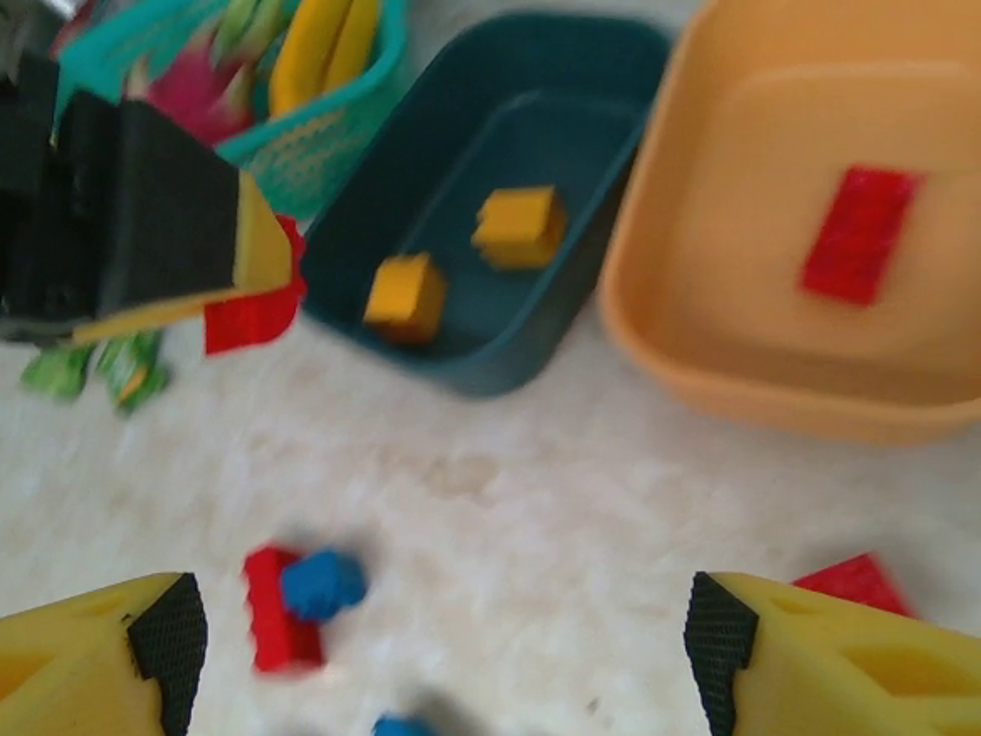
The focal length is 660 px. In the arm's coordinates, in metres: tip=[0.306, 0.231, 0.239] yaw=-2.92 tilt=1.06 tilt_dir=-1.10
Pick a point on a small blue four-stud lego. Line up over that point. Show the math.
Small blue four-stud lego: at (326, 583)
Spot straight below the gripper: (672, 707)
Error right in the image ≈ -0.150 m
Error up in the image ≈ 0.057 m
Image right, in the arm's axes = (cos(yaw), sin(yaw)) = (cos(-2.92), sin(-2.92)) = (-0.976, -0.220)
Image up, in the arm's axes = (-sin(yaw), cos(yaw)) = (0.220, -0.976)
Move = error right × image right + error up × image up = -0.150 × (-0.976, -0.220) + 0.057 × (0.220, -0.976) = (0.159, -0.023) m
New position = tip + move = (0.306, 0.231) + (0.159, -0.023) = (0.465, 0.208) m
Distance to move = √(0.159² + (-0.023)²) = 0.161 m
Lined up to begin with (within 0.02 m)? 0.161 ≥ 0.02, so no
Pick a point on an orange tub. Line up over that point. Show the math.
Orange tub: at (822, 68)
Spot straight below the gripper: (672, 707)
Error right in the image ≈ 0.140 m
Error up in the image ≈ 0.304 m
Image right, in the arm's axes = (cos(yaw), sin(yaw)) = (cos(-2.92), sin(-2.92)) = (-0.976, -0.220)
Image up, in the arm's axes = (-sin(yaw), cos(yaw)) = (0.220, -0.976)
Move = error right × image right + error up × image up = 0.140 × (-0.976, -0.220) + 0.304 × (0.220, -0.976) = (-0.070, -0.328) m
New position = tip + move = (0.306, 0.231) + (-0.070, -0.328) = (0.236, -0.097) m
Distance to move = √((-0.070)² + (-0.328)²) = 0.335 m
Lined up to begin with (within 0.02 m)? 0.335 ≥ 0.02, so no
